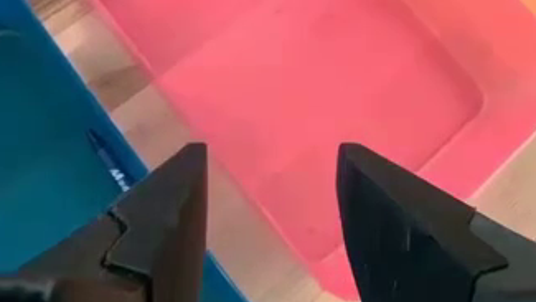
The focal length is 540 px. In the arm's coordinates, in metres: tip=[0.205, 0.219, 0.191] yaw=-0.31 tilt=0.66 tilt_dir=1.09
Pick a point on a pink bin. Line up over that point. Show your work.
Pink bin: at (322, 25)
Spot straight below the gripper: (205, 218)
Offset right in the image ≈ 0.074 m
Offset up in the image ≈ 0.120 m
Image right, in the arm's axes = (cos(yaw), sin(yaw)) = (cos(-0.31), sin(-0.31)) = (0.952, -0.305)
Image up, in the arm's axes = (-sin(yaw), cos(yaw)) = (0.305, 0.952)
Move = offset right * image right + offset up * image up = 0.074 * (0.952, -0.305) + 0.120 * (0.305, 0.952) = (0.107, 0.092) m
Target = tip + move = (0.205, 0.219) + (0.107, 0.092) = (0.312, 0.311) m
Length of the move = sqrt(0.107^2 + 0.092^2) = 0.141 m
Lined up before moving (within 0.02 m)? 0.141 >= 0.02, so no
